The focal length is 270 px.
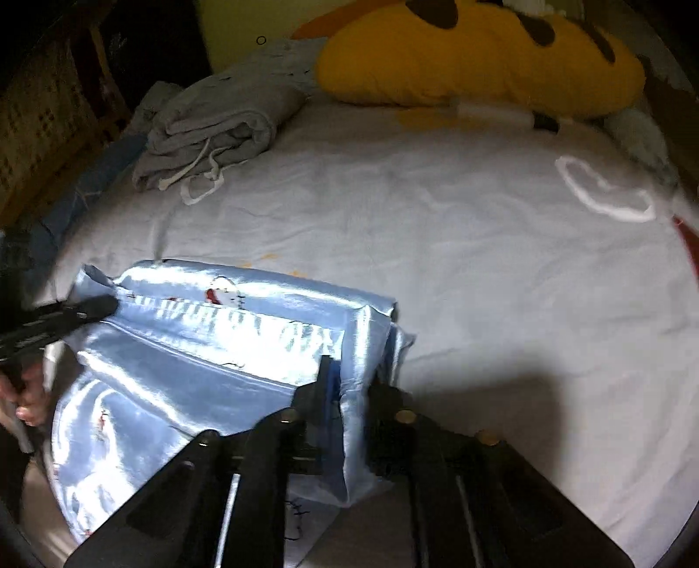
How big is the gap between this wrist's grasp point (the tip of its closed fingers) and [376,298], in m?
0.036

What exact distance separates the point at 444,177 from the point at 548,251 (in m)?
0.112

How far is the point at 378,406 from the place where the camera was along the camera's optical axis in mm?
84

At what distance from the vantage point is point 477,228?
0.547 feet

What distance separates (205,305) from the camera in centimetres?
14.9

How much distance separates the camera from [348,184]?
0.223 m

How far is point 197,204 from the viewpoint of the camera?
0.869 feet

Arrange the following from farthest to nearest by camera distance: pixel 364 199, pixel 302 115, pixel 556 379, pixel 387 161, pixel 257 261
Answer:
pixel 302 115, pixel 387 161, pixel 364 199, pixel 257 261, pixel 556 379

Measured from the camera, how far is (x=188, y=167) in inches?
12.92

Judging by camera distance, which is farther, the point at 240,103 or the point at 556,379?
the point at 240,103

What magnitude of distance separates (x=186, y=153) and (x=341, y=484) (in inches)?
17.83

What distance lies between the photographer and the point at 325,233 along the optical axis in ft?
0.609

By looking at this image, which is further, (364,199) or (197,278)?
(364,199)

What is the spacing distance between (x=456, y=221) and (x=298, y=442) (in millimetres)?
167

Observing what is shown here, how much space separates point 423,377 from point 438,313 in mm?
36

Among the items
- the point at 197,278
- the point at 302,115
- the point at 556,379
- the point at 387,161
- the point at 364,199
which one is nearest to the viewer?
the point at 556,379

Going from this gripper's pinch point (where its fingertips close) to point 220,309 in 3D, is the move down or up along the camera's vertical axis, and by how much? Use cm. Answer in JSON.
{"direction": "up", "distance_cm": 2.7}

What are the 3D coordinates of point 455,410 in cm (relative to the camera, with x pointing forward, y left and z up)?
(10.6, -4.7, -5.2)

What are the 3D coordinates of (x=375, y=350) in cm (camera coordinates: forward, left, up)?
(11.0, -1.1, -2.4)

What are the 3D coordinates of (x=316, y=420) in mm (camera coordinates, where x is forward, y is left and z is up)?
(77, 10, -40)

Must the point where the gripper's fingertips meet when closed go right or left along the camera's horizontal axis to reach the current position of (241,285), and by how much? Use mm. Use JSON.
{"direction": "left", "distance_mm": 61}

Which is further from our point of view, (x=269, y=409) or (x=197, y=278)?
(x=197, y=278)

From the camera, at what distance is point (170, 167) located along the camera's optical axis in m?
0.329

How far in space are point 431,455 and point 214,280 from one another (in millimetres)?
144

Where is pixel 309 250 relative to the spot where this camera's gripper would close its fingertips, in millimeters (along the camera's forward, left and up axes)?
(49, 27, 66)

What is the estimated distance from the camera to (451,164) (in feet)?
0.728

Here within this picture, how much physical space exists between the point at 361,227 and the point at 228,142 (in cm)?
29.8
